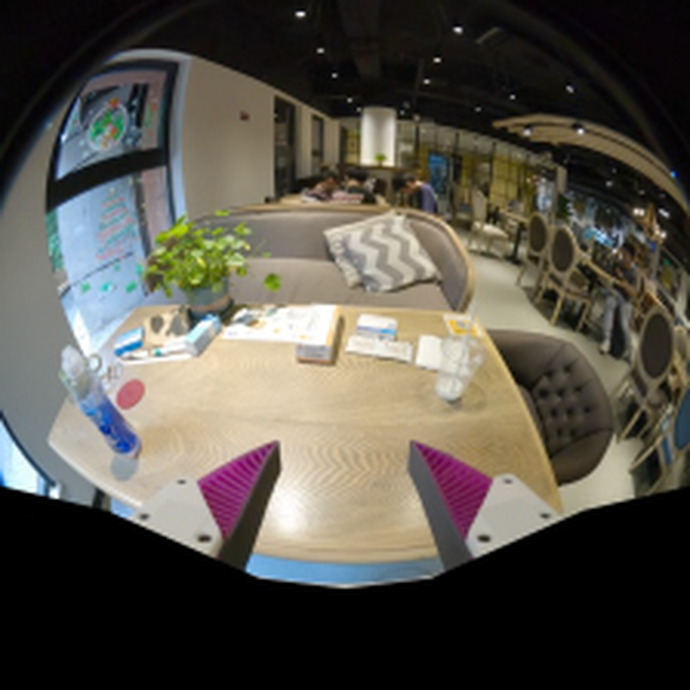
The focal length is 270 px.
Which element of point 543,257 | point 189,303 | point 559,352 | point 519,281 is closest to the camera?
point 189,303

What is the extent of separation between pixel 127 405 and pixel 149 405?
6.9 cm

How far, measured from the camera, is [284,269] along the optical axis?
1.463 meters

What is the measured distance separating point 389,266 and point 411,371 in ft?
2.817

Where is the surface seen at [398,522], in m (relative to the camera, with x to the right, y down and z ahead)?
(0.074, 0.253, 0.314)

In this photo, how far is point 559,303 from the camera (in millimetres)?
1979

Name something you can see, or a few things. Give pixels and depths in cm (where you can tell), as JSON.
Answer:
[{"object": "clear glass", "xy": [457, 365]}, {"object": "round wooden table", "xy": [324, 417], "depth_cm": 46.4}]

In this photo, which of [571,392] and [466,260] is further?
[466,260]

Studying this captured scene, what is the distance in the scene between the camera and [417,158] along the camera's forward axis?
487.0 cm

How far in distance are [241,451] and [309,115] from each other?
211.71 inches

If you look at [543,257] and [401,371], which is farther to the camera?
[543,257]

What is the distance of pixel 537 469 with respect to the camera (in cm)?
35.6

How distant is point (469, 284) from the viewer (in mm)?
1110

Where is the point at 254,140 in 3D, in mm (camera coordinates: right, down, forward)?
(-1058, -2323, 2260)

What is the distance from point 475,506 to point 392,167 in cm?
542.9

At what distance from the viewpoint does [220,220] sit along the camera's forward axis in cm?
144.7

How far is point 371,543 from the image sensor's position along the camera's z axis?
28.8 centimetres

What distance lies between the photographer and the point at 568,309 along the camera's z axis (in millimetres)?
2429
